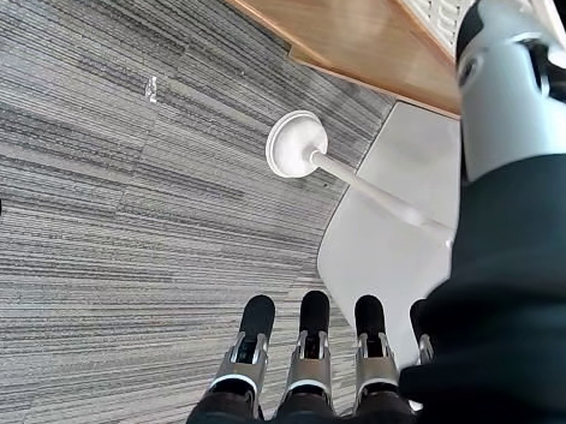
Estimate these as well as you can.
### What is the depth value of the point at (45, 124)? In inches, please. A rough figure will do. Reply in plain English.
Estimated at 22 in.

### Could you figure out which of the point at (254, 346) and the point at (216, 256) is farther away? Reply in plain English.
The point at (216, 256) sits farther back.

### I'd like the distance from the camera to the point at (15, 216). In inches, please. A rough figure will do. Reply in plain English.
About 23 in from the camera.

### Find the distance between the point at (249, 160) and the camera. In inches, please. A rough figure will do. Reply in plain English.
It's 30 in away.

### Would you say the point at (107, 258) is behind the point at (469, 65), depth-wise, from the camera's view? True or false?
true

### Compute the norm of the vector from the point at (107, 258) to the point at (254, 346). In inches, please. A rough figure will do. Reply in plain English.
24 in or so.

